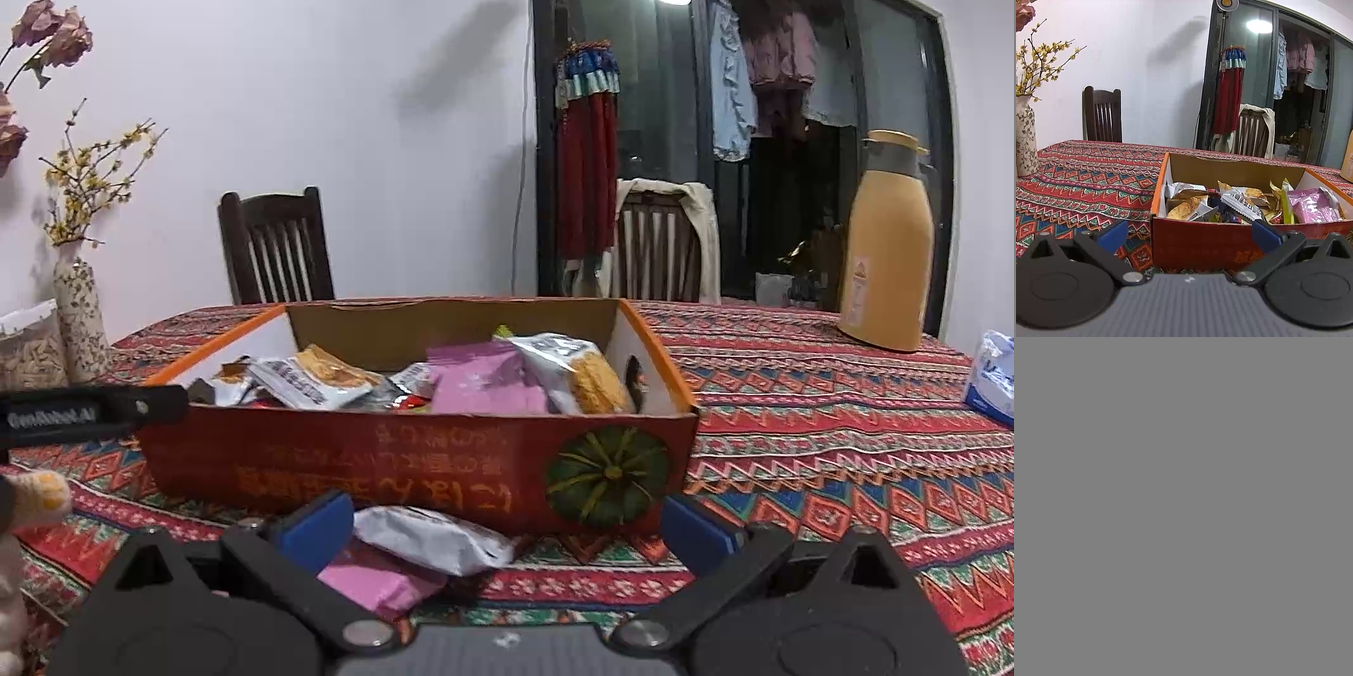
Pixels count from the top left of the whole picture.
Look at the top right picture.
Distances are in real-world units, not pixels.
### Now find how far point (x=1327, y=113) is from point (x=1194, y=14).
Roughly 2.01 m.

### Give me the range from the camera to point (x=1184, y=187).
Approximately 0.28 m.

### what depth is point (x=1269, y=90) at
Around 1.89 m.

### Is it the case that point (x=1312, y=77) lies farther from the camera than point (x=1068, y=294)? Yes or no?
Yes

### Estimate the depth separation of point (x=1327, y=113) relative to point (x=1211, y=241).
That's about 1.76 m.

### Length of the straight line joining point (x=1211, y=241) and point (x=1269, y=90)?
Around 2.16 m.

